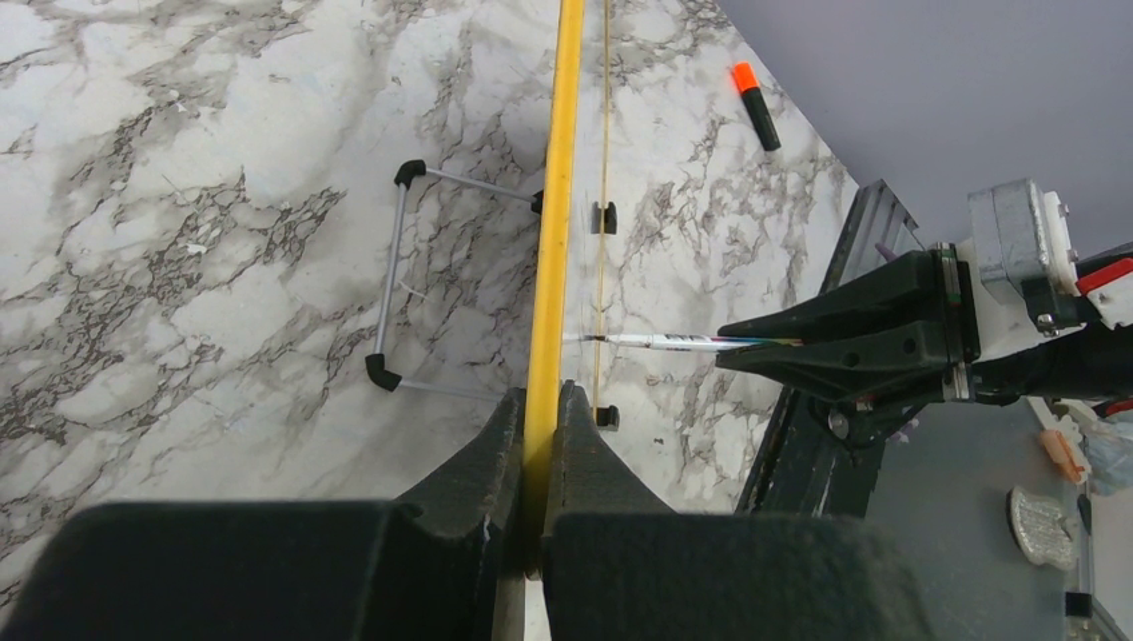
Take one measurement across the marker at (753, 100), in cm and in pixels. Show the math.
Real size ≈ 10.8 cm
Edge pixels: (739, 63), (772, 149)
Apparent size = √((772 - 739)² + (149 - 63)²) = 92 px
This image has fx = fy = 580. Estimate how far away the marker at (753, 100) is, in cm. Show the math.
Depth = focal length × real size / apparent size = 580 × 10.8 / 92 = 68.1 cm
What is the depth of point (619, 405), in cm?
43.7
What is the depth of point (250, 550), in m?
0.03
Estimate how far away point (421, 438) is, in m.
0.35
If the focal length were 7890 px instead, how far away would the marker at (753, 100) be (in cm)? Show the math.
Depth = focal length × real size / apparent size = 7890 × 10.8 / 92 = 926.2 cm
